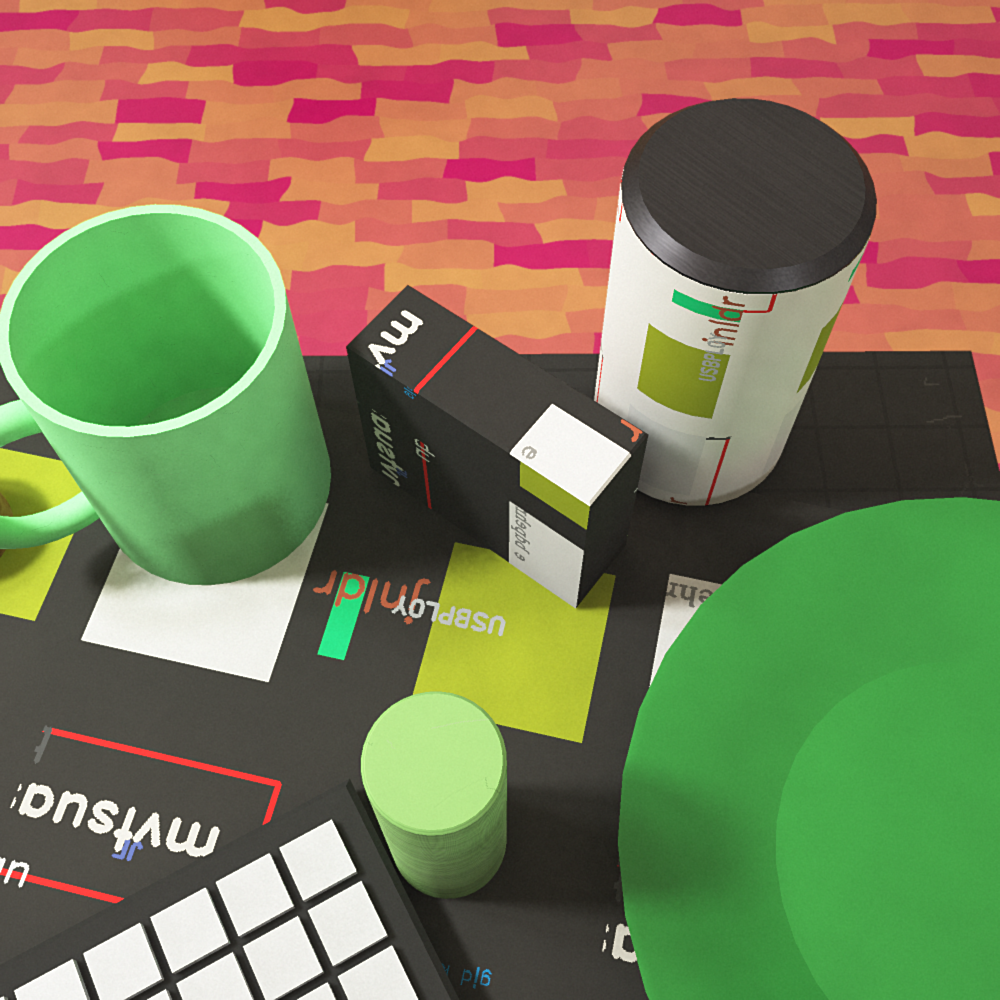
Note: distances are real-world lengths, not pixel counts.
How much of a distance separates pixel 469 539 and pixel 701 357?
110 mm

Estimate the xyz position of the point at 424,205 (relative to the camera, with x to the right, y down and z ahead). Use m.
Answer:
(-0.085, -0.333, 1.333)

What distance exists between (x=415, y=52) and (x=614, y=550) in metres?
1.22

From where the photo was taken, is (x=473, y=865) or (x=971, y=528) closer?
(x=473, y=865)

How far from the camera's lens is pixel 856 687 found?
1.188 feet

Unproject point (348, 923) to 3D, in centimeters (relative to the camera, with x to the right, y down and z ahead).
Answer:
(-4.1, 11.4, 31.8)

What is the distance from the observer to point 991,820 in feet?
1.13

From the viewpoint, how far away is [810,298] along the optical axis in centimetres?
29.8

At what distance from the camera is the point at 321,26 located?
1.47 metres

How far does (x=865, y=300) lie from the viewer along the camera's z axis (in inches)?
49.94

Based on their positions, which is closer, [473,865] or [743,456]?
[473,865]

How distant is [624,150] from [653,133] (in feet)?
3.64

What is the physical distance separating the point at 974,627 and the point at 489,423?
167 millimetres

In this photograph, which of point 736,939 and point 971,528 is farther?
point 971,528

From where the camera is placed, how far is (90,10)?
1.49 meters

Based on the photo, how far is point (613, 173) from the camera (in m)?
1.35

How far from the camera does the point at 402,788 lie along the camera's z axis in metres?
0.27
